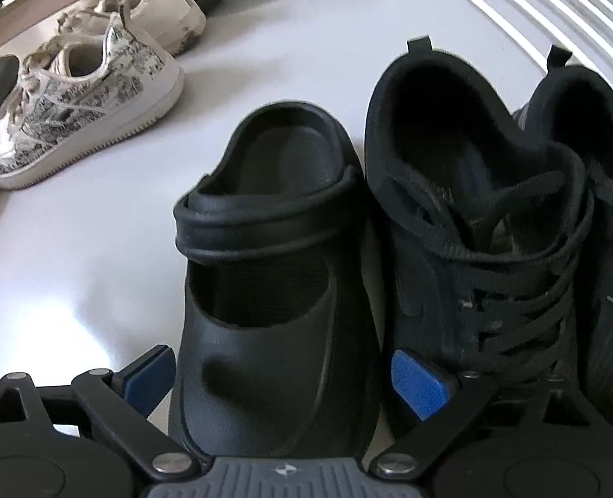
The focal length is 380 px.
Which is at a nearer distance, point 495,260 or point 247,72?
point 495,260

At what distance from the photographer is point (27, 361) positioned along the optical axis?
0.241 meters

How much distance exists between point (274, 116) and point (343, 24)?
19.8 centimetres

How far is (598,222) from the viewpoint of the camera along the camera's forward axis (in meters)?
0.134

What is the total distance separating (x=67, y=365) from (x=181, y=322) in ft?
0.341

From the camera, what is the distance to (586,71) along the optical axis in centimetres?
16.2

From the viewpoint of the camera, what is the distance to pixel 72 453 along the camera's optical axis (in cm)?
4.8

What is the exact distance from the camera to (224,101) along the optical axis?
32.1 cm

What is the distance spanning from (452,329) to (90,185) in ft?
1.048

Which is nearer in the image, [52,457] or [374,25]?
[52,457]

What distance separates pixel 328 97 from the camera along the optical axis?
0.303 meters

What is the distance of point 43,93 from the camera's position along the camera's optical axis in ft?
0.852

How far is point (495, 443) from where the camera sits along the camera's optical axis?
55 millimetres

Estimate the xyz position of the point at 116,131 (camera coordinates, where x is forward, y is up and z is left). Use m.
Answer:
(0.311, 0.111, 0.175)

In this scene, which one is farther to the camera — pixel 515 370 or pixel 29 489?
pixel 515 370

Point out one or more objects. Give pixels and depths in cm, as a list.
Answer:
- black clog [269, 231]: 14.8 cm

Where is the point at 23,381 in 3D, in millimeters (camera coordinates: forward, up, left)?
(67, -31, 66)

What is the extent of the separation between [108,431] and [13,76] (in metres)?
0.520
